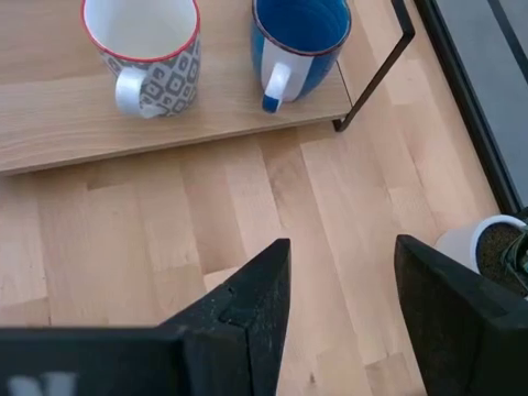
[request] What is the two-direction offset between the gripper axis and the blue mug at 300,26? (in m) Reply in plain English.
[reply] The sideways and vertical offset from the gripper's axis to the blue mug at 300,26 is 0.018 m to the left and 0.088 m up.
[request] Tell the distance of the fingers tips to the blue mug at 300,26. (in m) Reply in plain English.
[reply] Distance from the claw tips to the blue mug at 300,26 is estimated at 0.301 m.
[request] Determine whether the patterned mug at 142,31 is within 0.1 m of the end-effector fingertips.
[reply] No.
